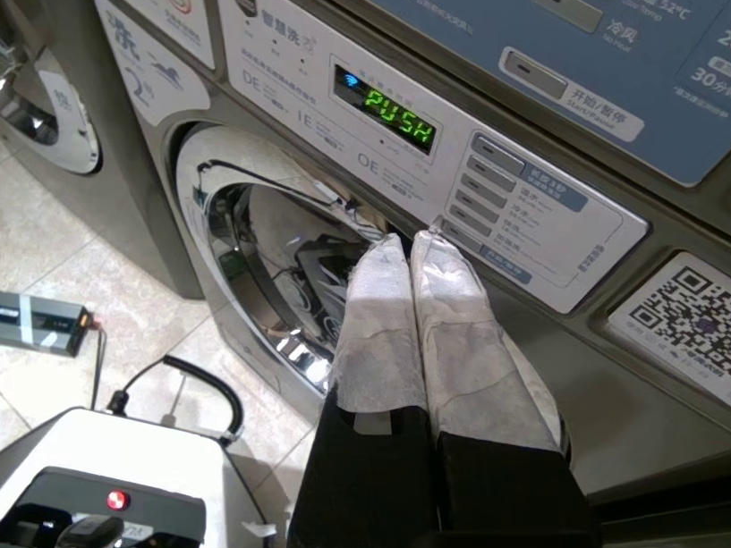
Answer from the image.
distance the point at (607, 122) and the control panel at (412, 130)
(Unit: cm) 11.4 centimeters.
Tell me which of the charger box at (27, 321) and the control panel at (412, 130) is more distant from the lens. The charger box.
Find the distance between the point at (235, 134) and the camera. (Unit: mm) 492 millimeters.
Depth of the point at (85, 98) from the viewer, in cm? 73.4 centimeters.
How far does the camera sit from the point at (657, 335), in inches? 12.8 inches.
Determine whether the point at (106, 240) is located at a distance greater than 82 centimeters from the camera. Yes.
